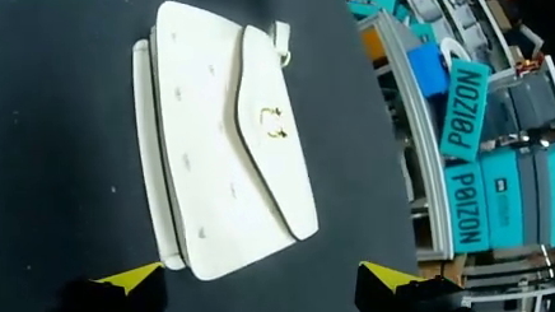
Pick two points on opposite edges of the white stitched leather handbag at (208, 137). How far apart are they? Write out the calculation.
Actual span: about 13.0 cm
Endpoints: (140, 148), (294, 124)
Span in pixels = sqrt((294 - 140)^2 + (148 - 124)^2) = 156 px
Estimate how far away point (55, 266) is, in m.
0.137
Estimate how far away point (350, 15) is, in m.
0.544
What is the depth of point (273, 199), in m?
0.201
